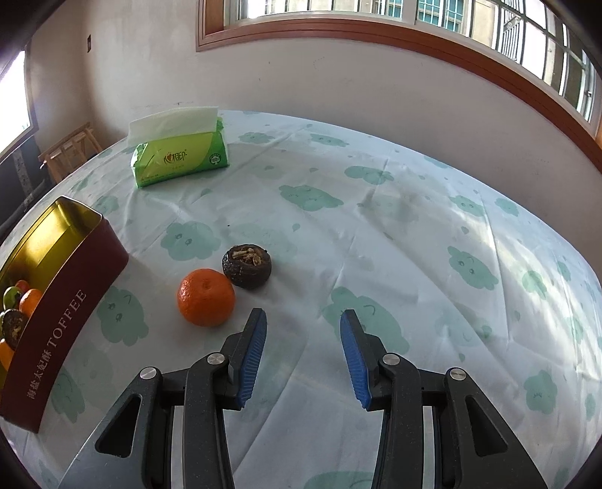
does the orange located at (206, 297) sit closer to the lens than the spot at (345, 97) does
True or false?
True
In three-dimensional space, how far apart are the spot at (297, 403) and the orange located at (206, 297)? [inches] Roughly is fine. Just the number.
3
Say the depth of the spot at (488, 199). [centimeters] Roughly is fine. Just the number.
29
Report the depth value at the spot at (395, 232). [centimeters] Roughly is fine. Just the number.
21
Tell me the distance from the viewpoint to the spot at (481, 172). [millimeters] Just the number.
464
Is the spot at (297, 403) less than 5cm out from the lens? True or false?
False
